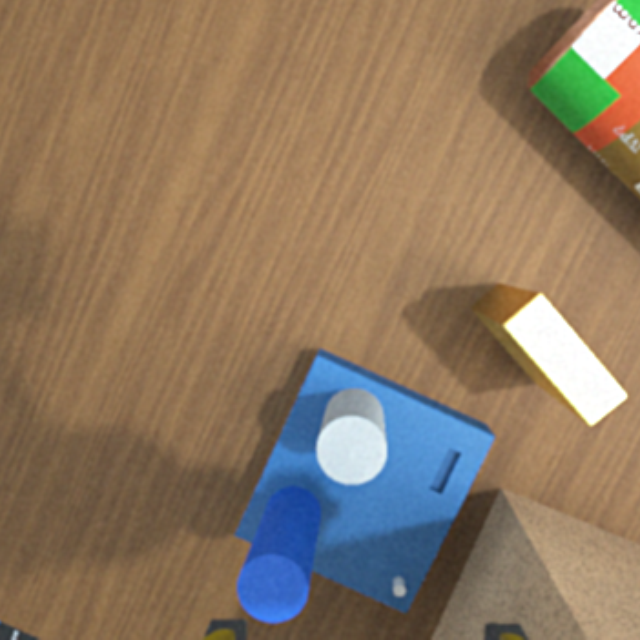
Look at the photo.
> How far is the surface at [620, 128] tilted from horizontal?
53°
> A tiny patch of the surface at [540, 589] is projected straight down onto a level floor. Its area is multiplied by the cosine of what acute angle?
90°
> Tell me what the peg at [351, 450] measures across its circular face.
2.6cm
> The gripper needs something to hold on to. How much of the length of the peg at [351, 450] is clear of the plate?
4.5cm
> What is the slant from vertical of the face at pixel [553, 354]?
90°
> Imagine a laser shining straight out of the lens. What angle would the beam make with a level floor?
82°
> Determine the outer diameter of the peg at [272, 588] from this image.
2.5cm
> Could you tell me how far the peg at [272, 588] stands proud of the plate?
6.1cm
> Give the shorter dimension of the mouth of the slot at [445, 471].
0.6cm
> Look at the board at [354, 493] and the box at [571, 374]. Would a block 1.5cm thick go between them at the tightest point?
Yes
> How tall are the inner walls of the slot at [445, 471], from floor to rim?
0.4cm
